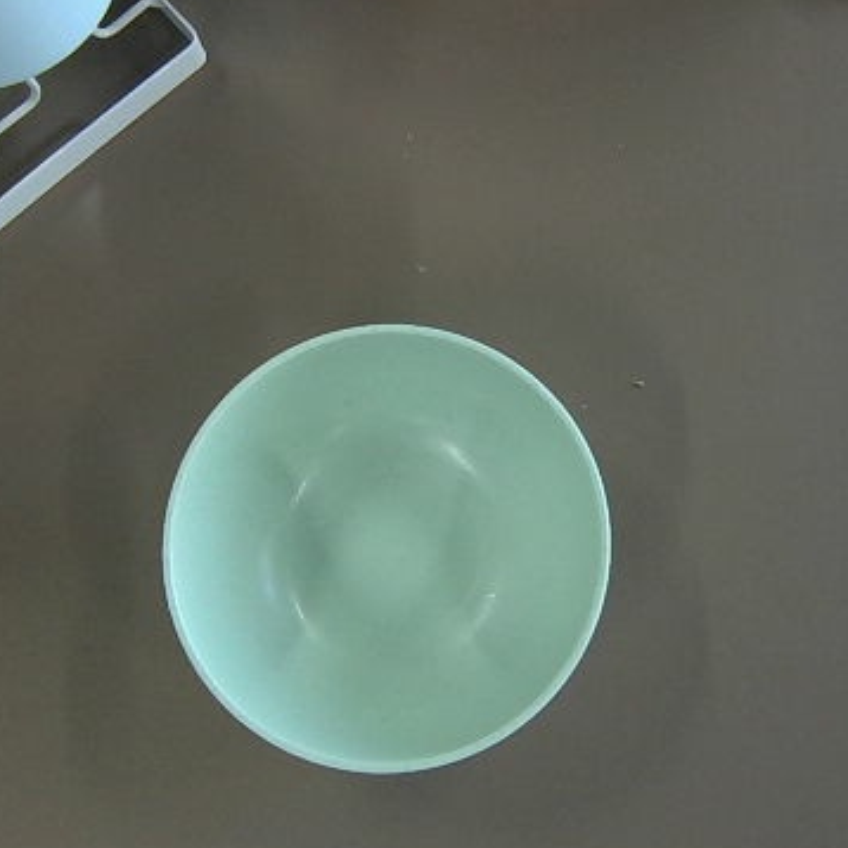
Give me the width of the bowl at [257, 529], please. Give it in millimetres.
Approximately 134 mm.
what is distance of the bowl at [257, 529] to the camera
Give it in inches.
Depth: 14.5 in.
